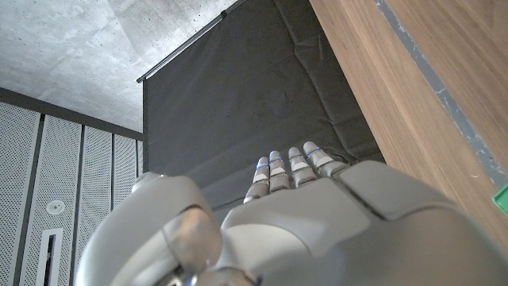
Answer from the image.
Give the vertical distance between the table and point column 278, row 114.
211 mm
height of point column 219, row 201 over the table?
473 mm
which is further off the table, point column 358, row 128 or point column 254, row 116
Point column 254, row 116
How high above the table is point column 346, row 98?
20 mm
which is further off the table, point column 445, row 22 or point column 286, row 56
Point column 286, row 56
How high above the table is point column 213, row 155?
475 mm
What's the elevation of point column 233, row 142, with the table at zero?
388 mm
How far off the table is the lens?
165 mm
